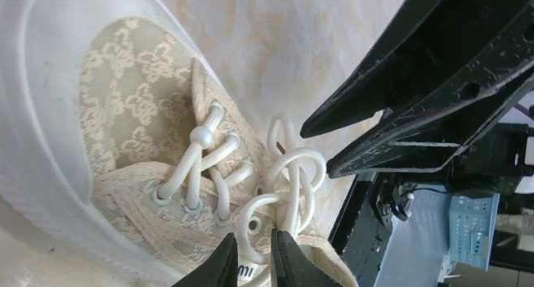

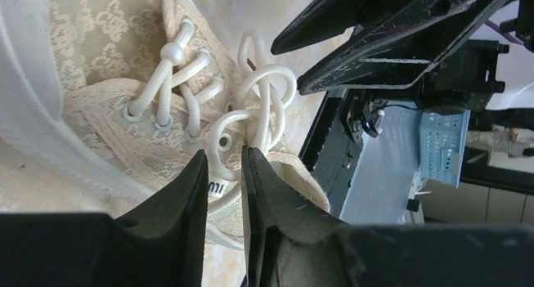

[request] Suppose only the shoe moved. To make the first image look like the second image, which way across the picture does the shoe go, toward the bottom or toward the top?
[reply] Toward the top.
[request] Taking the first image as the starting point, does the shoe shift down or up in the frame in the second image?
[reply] Up.
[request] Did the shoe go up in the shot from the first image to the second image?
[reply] Yes.
